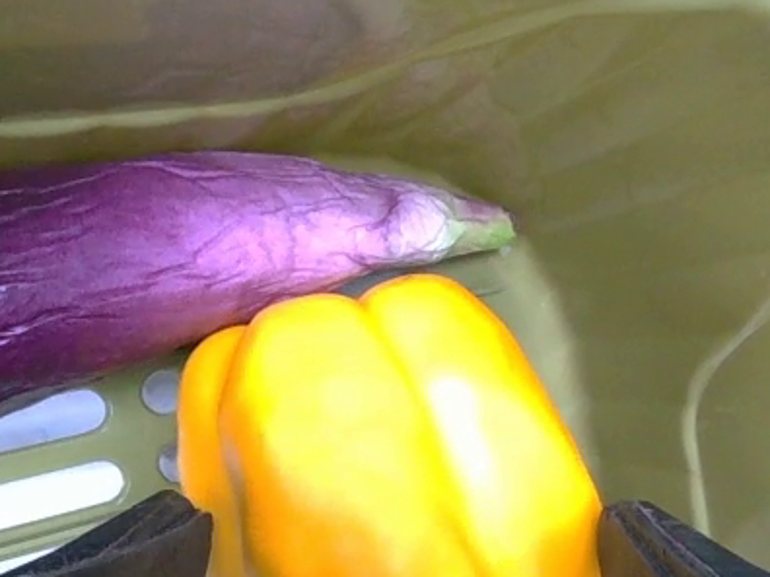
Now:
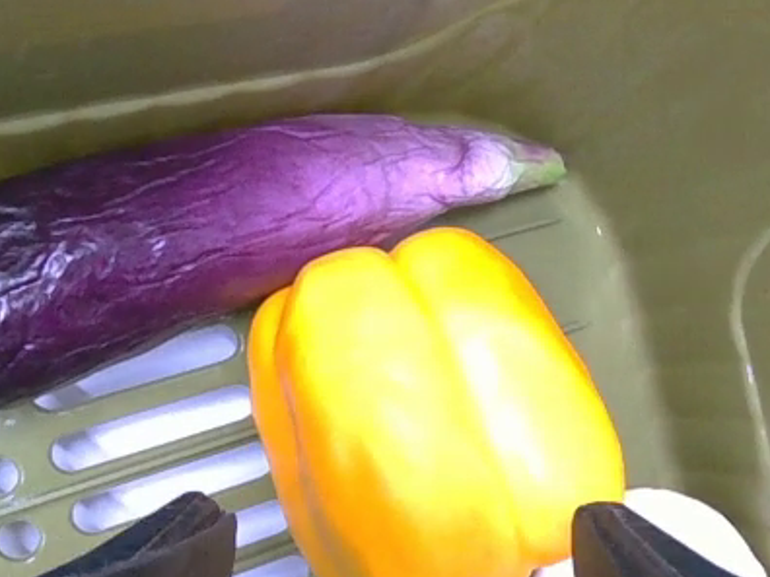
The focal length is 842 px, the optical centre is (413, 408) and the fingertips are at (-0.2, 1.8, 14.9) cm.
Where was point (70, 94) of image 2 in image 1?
out of view
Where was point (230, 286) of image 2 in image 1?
[79, 354]
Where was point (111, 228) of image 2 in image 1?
out of view
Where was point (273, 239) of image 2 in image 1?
[137, 299]
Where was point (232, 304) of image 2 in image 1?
[88, 373]
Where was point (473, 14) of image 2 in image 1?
[413, 56]
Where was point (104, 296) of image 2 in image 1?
out of view
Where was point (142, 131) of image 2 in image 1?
out of view
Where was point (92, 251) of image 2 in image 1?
out of view
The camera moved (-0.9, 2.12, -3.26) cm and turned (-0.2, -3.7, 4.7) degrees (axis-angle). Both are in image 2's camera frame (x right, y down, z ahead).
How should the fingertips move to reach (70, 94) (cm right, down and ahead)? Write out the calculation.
In image 1: out of view, so can't triangulate
Estimated depth ≈ 15.6 cm
Right of the camera = (x − centre x) × depth / focal length = (70 − 413) × 15.6 / 842 = -6.4 cm
Down from the camera = (y − centre y) × depth / focal length = (94 − 408) × 15.6 / 842 = -5.8 cm
From the fingertips = (right, down, depth) − fingertips = (-6.4, -5.8, 15.6) − (-0.2, 1.8, 14.9) = (-6.2, -7.6, 0.7) cm
If I closed now, would that point be between the fingertips? no
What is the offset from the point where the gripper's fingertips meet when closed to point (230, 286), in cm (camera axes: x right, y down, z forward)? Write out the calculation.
In image 1: (79, 354)
Lens distortion: small
With the camera's turn undone = (79, 354) rotated by (0.2, 3.7, -4.7) degrees = (137, 377)
Disparity in x = 137 − 230 = -93 px
Pixels from centre = 137 − 413 = -276 px
Depth = (focal length × move right − pixels from centre × move ahead) / disparity = (842 × (-0.9) − (-276) × (-3.26)) / (-93) = (-757.8 − 899.76) / (-93) = -1657.56 / (-93) = 17.8 cm
Right of the camera = (x − centre x) × depth / focal length = (230 − 413) × 17.8 / 842 = -3.9 cm
Down from the camera = (y − centre y) × depth / focal length = (286 − 408) × 17.8 / 842 = -2.6 cm
From the fingertips = (right, down, depth) − fingertips = (-3.9, -2.6, 17.8) − (-0.2, 1.8, 14.9) = (-3.7, -4.4, 2.9) cm
If I closed now, would that point be between the fingertips? no
